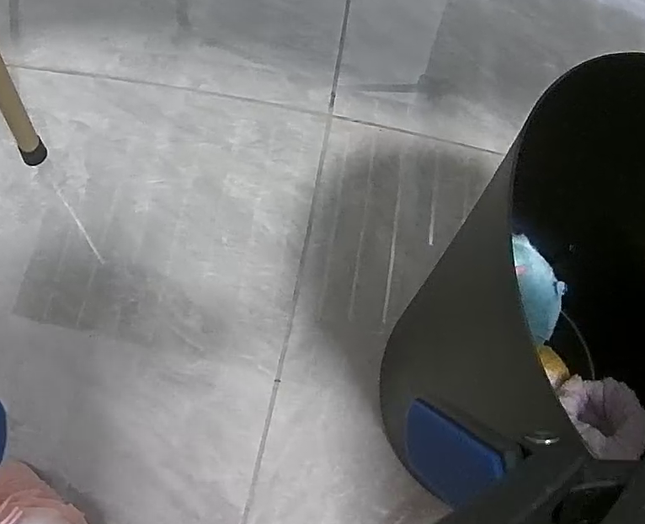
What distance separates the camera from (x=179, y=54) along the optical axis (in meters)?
0.575

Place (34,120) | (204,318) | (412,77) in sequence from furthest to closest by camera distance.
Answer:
(412,77) → (34,120) → (204,318)

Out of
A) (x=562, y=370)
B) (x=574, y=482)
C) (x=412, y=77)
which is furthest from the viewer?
(x=412, y=77)

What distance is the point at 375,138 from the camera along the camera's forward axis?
563 millimetres

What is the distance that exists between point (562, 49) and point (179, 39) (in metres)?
0.415

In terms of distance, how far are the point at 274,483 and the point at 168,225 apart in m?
0.226

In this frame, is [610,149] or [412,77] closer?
[610,149]

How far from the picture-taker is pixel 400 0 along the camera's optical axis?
0.633 meters

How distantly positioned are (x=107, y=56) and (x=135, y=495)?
0.409 m

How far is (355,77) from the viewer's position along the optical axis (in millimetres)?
586

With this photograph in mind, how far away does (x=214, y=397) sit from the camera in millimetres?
465

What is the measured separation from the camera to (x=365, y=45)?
0.602 metres

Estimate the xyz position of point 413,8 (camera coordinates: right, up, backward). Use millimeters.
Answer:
(104, 268, -631)

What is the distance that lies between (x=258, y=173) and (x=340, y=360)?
176mm

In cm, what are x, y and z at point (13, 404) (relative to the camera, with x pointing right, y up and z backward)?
(-23.7, -11.4, -44.0)

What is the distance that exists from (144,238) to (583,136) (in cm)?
34.6

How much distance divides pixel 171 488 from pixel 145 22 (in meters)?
0.445

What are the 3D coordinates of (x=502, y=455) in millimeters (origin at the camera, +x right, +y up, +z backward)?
(33, -34, -105)

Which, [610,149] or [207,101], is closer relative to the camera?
[610,149]

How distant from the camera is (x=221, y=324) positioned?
1.593 feet

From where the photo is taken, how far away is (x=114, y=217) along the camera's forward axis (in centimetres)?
50.7

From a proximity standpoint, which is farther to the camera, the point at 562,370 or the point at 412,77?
the point at 412,77

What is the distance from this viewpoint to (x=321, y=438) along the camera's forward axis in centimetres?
46.3
